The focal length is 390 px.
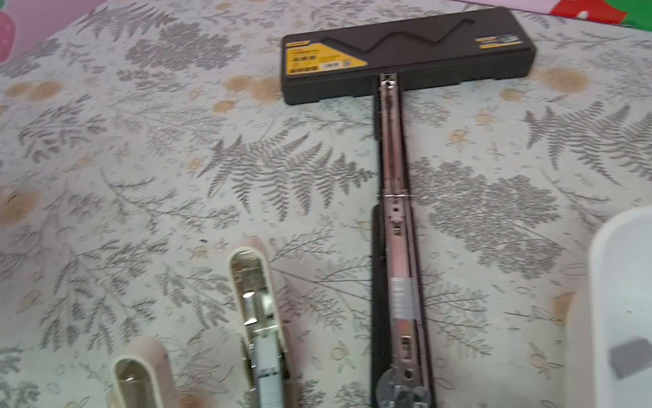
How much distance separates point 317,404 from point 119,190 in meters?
0.254

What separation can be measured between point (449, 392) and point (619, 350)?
10.0 cm

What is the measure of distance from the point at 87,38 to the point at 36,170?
247mm

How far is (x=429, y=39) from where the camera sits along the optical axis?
410mm

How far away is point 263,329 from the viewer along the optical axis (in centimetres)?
22.8

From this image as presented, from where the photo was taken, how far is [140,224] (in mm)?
322

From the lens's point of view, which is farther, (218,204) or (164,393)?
(218,204)

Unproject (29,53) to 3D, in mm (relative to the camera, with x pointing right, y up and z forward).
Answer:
(-404, 191, 529)

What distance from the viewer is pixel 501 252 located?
277 mm

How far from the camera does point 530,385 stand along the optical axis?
0.723ft

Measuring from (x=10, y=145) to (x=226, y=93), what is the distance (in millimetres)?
232

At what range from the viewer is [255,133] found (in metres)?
0.383

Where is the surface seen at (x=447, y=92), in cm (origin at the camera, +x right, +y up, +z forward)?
(11.9, 10.2, 39.6)

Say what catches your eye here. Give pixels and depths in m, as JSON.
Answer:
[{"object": "long black stapler", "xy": [394, 252], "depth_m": 0.251}]

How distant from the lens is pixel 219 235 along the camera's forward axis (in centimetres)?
30.7

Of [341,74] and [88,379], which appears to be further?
[341,74]

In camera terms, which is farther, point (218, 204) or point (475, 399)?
point (218, 204)

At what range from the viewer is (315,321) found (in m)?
0.255
